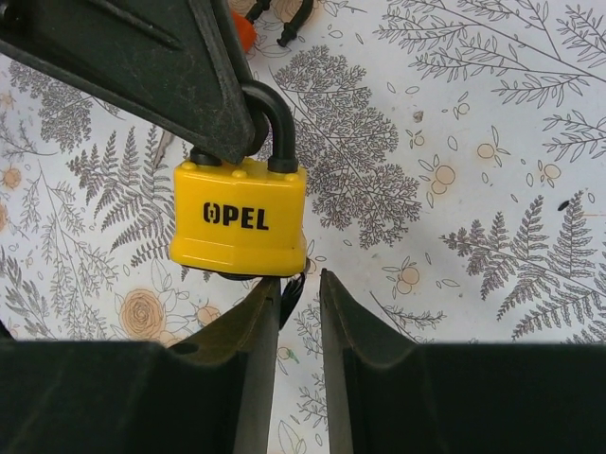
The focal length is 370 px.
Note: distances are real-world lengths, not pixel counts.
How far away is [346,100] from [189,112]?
5.34 inches

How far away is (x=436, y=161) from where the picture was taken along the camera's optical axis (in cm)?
20.8

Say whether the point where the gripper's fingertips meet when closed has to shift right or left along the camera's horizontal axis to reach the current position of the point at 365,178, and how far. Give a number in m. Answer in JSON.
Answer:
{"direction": "right", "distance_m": 0.038}

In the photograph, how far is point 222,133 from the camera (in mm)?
112

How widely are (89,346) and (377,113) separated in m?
0.21

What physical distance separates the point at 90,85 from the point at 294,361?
18.9 cm

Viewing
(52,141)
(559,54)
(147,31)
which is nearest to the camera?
(147,31)

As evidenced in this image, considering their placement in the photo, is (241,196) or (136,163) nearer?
(241,196)

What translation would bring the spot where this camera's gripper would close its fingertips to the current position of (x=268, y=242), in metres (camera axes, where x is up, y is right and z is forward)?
(0.015, -0.010, -0.026)

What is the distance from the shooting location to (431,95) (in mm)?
209

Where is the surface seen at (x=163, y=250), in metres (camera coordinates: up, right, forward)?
(-0.014, -0.100, 0.266)

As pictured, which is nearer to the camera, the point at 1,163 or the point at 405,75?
the point at 405,75

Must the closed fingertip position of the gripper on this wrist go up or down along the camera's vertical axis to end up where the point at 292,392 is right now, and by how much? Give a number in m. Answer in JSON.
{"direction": "down", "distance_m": 0.084}

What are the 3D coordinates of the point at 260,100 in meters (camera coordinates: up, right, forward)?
(0.041, -0.013, 0.116)

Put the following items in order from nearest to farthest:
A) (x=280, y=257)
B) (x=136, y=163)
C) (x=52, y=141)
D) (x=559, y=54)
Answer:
(x=280, y=257)
(x=559, y=54)
(x=136, y=163)
(x=52, y=141)

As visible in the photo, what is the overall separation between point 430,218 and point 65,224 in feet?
0.90

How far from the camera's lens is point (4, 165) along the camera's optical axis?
1.041ft

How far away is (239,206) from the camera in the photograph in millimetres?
118

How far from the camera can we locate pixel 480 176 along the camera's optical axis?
20.1cm

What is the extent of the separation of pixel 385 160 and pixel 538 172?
3.12 inches

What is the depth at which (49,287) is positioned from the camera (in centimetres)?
30.1

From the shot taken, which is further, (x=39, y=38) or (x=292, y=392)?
(x=292, y=392)

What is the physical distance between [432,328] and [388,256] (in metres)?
0.05

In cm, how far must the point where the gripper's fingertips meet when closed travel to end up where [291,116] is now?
6.3

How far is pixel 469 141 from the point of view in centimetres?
20.3

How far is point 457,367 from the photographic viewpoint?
0.03 m

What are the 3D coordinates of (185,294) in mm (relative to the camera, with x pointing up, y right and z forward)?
(-45, -83, 260)
